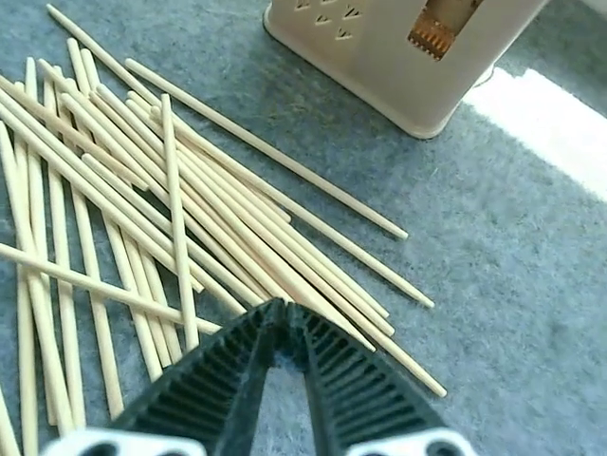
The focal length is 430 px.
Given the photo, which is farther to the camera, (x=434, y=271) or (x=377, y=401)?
(x=434, y=271)

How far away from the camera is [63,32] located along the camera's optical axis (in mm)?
249

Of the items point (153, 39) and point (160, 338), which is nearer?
point (160, 338)

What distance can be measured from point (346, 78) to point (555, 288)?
0.19 meters

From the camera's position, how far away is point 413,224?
0.26m

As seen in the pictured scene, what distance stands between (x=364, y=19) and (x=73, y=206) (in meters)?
0.18

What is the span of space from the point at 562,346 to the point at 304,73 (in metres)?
0.23

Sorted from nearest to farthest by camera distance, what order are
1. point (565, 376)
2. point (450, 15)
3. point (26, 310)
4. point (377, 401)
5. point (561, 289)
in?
point (377, 401) → point (26, 310) → point (450, 15) → point (565, 376) → point (561, 289)

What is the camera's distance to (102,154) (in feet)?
0.71

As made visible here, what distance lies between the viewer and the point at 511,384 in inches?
9.40

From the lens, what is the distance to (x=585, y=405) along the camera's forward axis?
245 millimetres

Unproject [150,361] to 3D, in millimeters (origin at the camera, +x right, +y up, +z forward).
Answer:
(-75, -61, 196)

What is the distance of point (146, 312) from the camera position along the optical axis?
0.20 meters

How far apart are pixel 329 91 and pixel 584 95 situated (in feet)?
0.71

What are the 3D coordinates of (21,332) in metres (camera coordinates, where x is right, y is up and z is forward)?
(-0.129, -0.046, 0.189)

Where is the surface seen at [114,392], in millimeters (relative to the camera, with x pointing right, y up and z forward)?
(-88, -72, 189)

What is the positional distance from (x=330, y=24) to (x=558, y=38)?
22.6cm

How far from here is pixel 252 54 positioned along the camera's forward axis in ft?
0.91

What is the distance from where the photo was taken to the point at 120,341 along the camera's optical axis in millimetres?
199

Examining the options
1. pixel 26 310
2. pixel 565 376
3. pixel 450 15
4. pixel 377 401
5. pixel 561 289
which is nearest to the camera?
pixel 377 401

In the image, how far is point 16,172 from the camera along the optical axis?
0.21 m

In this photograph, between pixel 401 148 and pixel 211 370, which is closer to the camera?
pixel 211 370

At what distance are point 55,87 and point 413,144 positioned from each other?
0.700ft
